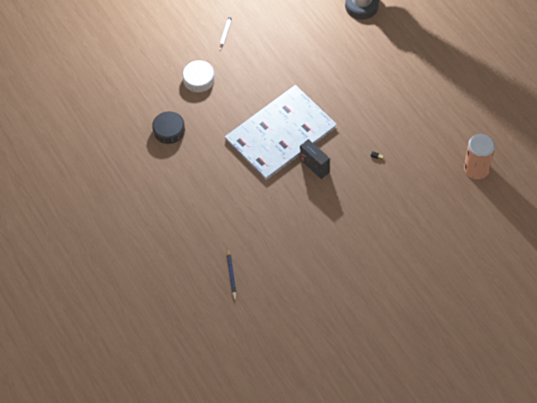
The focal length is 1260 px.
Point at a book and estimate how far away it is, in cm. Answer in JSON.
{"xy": [280, 132], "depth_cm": 330.5}
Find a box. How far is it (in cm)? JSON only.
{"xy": [315, 159], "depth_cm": 319.4}
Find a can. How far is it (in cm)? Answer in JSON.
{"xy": [479, 156], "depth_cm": 313.0}
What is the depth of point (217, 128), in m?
3.336
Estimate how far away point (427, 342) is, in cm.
301.7
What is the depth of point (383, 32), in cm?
347.0
